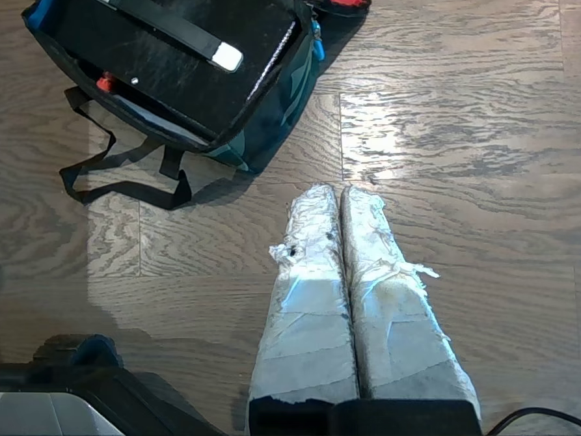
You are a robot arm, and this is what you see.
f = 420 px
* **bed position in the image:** No bed in view.
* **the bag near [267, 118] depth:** 20.5 inches.
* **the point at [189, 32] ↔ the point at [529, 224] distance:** 20.0 inches.
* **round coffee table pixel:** Round coffee table not found.
